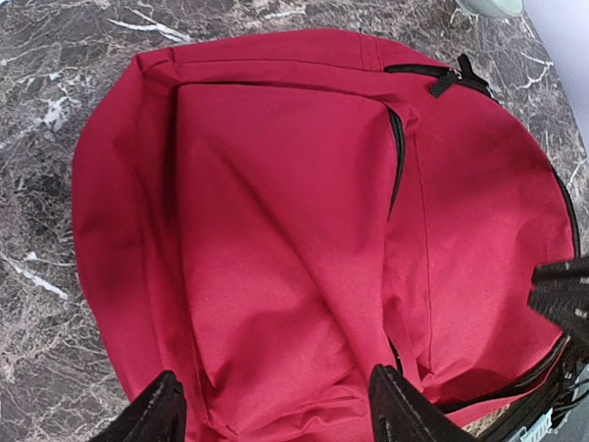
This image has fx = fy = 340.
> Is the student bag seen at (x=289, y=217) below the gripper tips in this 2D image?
no
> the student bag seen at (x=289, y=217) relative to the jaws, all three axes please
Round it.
0 in right, then 0 in up, then 4 in forward
